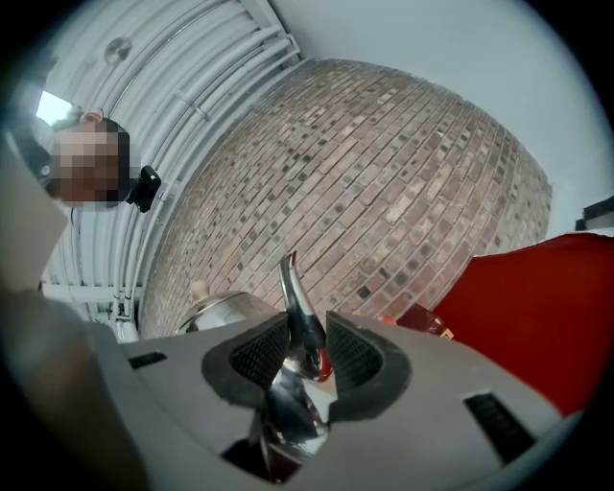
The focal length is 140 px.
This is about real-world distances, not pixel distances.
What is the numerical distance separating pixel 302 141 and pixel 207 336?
82.1 centimetres

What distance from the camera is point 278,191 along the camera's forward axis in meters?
0.66

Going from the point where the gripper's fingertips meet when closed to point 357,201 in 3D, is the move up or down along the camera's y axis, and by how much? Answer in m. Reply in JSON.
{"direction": "up", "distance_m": 0.211}

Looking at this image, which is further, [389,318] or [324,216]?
[324,216]

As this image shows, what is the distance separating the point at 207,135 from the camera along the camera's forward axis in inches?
34.76

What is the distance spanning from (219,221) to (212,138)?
82.1cm

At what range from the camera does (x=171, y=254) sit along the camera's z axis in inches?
38.54

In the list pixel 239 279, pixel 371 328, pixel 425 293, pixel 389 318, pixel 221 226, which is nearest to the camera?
pixel 371 328

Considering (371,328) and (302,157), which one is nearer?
(371,328)

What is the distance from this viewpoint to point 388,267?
1.509 feet

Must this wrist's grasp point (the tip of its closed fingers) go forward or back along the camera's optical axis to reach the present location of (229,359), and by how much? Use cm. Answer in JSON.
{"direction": "back", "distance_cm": 5.7}

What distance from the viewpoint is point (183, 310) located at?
2.725ft

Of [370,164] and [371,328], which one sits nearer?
[371,328]

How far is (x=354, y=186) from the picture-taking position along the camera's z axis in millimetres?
535

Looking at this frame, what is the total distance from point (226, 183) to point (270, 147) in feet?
1.14

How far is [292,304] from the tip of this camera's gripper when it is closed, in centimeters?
0.7

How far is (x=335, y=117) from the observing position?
0.61 m

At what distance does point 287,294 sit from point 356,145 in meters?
0.69

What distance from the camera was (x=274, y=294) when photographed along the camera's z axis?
594 millimetres

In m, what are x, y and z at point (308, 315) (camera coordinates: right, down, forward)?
(0.002, 0.056, 0.105)

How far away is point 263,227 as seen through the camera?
658mm

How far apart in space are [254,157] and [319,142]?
0.39 meters

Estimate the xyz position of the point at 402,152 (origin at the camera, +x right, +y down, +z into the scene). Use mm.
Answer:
(399, -375, 479)

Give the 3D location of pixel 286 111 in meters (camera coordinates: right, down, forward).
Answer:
(-0.127, -0.843, 0.735)

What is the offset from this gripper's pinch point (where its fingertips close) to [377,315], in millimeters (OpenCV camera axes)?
(256, 199, 342)

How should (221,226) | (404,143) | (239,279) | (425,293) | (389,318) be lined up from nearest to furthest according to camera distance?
(389,318) < (425,293) < (404,143) < (239,279) < (221,226)

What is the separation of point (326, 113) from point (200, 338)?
96.1 cm
